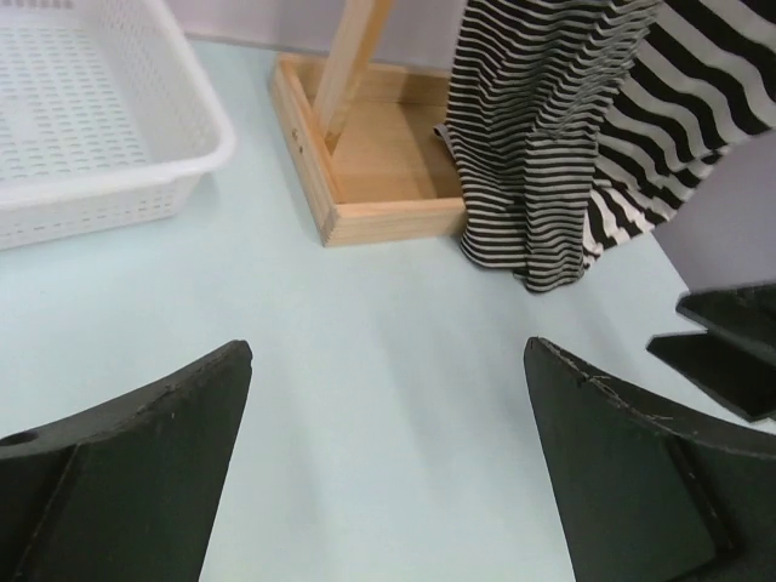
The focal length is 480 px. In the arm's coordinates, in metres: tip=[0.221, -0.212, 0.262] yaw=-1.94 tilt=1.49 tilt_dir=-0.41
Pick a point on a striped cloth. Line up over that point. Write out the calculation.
Striped cloth: at (586, 127)
Spot straight below the gripper: (260, 501)
Gap right in the picture ≈ 0.239 m
Gap up in the picture ≈ 0.324 m
Picture right, in the arm's axes = (cos(yaw), sin(yaw)) = (cos(-1.94), sin(-1.94)) = (-0.361, -0.933)
Picture up, in the arm's axes = (-sin(yaw), cos(yaw)) = (0.933, -0.361)
Move = gap right × picture right + gap up × picture up = 0.239 × (-0.361, -0.933) + 0.324 × (0.933, -0.361) = (0.216, -0.340) m
Goal = tip + move = (0.221, -0.212) + (0.216, -0.340) = (0.437, -0.552) m
Distance to move = √(0.216² + (-0.340)²) = 0.403 m
Lined up before the move (within 0.02 m)? 0.403 ≥ 0.02, so no
